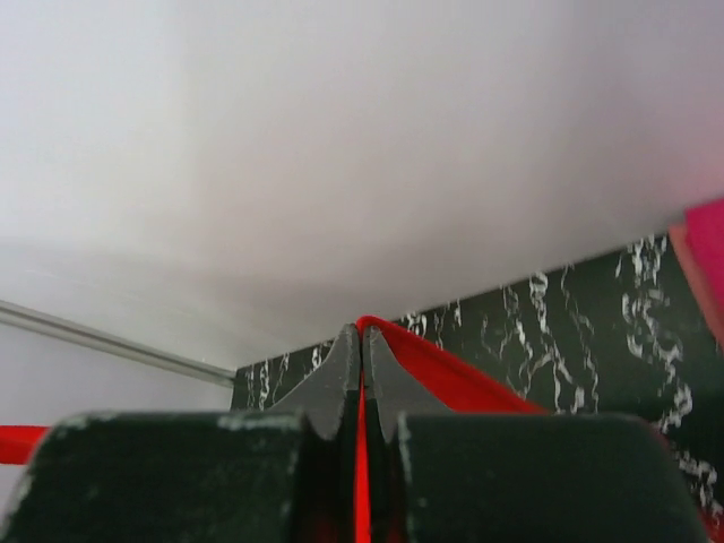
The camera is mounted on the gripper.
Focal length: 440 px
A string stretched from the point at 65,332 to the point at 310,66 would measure 74 centimetres.
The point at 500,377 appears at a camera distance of 62 centimetres.
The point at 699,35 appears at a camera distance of 34 centimetres.
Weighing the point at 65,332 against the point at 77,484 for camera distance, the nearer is the point at 77,484.
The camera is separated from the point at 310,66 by 36 centimetres.
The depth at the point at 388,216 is 54 centimetres.
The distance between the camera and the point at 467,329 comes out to 69 centimetres.
